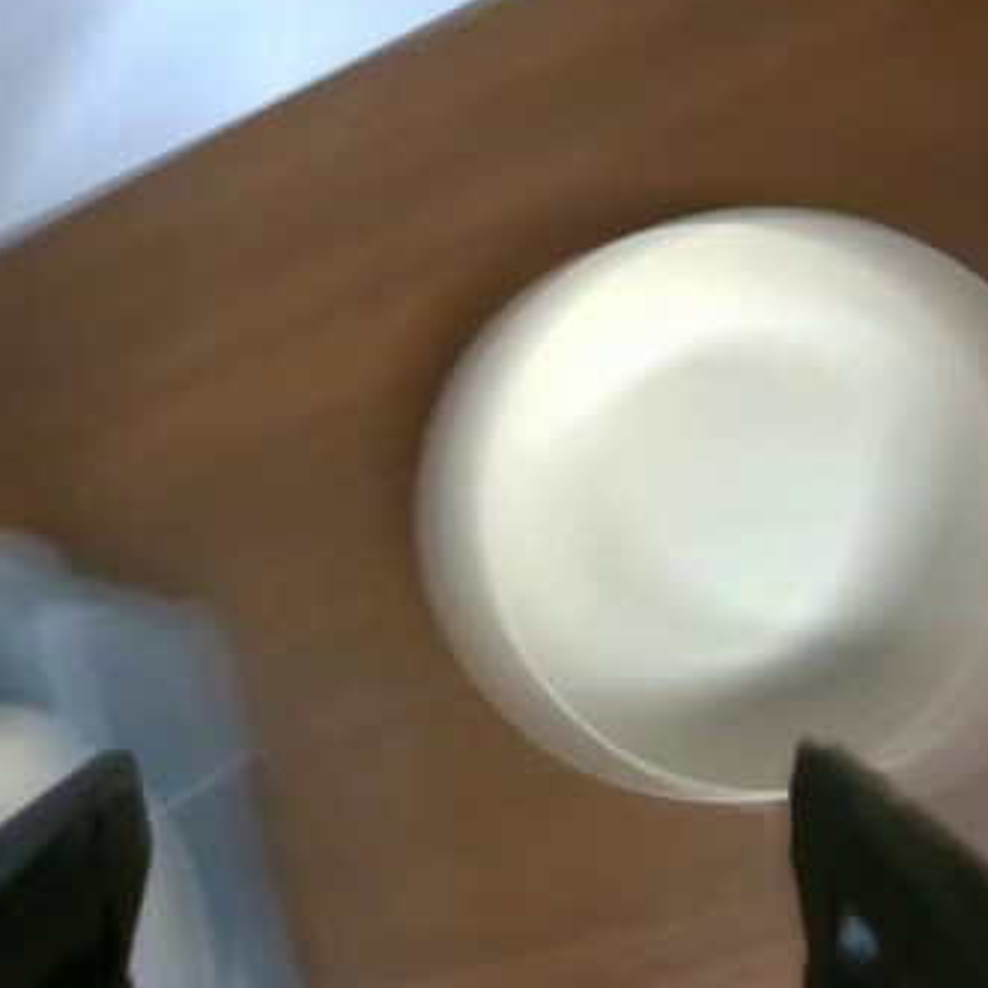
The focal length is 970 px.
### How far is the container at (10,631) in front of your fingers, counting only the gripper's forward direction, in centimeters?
Roughly 29.1 centimeters ahead of the tips.

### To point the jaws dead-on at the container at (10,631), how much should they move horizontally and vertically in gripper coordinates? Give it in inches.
It's 7.9 inches left and 7.4 inches down in the gripper's frame.

